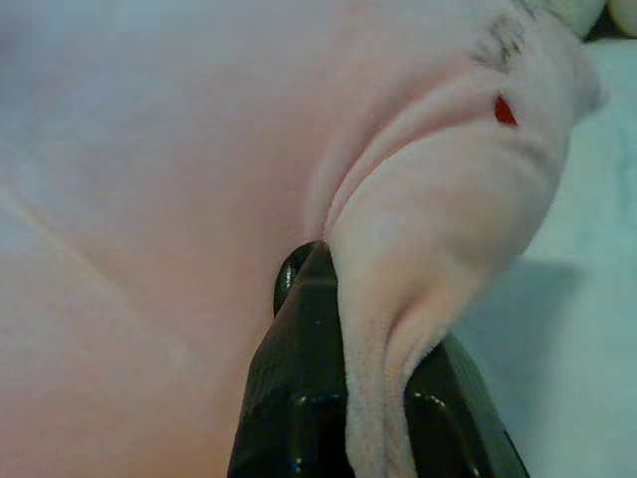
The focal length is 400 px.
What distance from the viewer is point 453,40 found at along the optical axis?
11.5 centimetres

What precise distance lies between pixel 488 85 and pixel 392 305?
0.259 ft

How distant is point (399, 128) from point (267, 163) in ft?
0.12

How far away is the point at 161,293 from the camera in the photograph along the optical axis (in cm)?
9.5

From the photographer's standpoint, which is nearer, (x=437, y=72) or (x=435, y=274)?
(x=435, y=274)

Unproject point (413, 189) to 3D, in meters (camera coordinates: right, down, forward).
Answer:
(0.019, -0.009, 0.082)

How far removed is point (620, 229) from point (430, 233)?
0.39 m

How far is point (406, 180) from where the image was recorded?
0.276 feet

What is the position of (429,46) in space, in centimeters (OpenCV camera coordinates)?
(3.1, -5.4, 11.3)

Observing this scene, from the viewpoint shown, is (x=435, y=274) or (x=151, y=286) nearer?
(x=435, y=274)

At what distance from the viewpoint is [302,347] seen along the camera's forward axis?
60 mm

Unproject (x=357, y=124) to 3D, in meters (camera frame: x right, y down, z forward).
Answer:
(0.010, -0.029, 0.106)

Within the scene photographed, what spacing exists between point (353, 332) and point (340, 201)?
0.134ft

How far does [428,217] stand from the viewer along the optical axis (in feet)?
0.25

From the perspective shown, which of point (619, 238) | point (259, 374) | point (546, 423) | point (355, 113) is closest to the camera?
point (259, 374)

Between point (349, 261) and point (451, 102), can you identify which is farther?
point (451, 102)

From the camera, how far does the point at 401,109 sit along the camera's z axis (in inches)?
4.18

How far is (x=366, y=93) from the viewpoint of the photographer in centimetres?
10.8

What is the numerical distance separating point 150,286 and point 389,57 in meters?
0.09

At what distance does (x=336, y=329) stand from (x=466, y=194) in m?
0.04

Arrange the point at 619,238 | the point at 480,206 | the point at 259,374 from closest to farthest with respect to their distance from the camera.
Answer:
the point at 259,374 → the point at 480,206 → the point at 619,238

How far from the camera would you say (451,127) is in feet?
0.34

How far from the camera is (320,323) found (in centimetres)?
6.3
